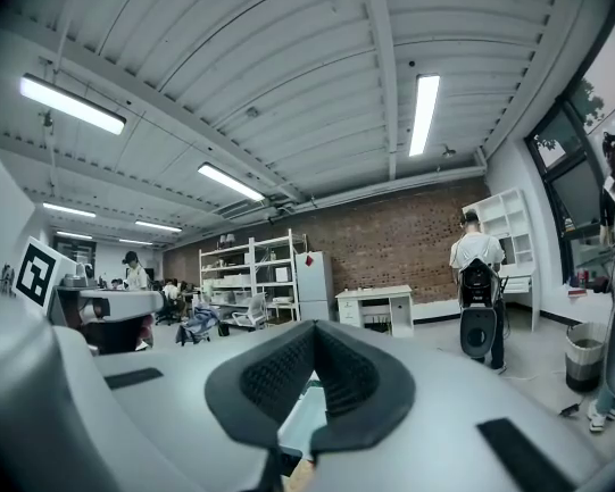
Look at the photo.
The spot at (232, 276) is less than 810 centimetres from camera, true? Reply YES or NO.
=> YES
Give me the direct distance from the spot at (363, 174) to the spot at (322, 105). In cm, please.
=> 179.3 centimetres
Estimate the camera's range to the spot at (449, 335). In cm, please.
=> 195.8 centimetres
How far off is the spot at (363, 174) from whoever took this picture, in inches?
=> 122.0 inches
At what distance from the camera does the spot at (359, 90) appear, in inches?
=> 53.8 inches
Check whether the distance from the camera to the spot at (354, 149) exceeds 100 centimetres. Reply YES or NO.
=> YES
